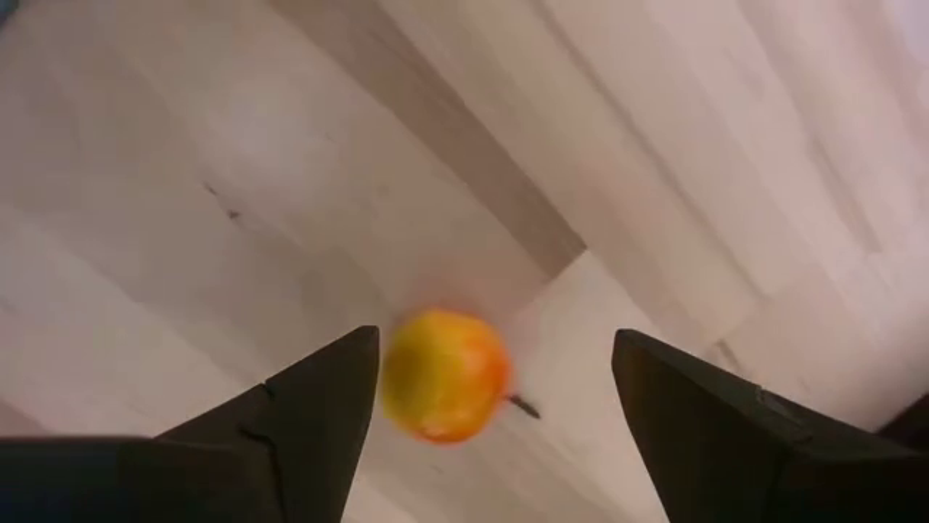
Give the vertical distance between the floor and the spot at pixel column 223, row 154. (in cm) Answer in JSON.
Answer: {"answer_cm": 0.0}
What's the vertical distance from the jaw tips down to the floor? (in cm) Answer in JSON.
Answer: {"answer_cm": 1.9}
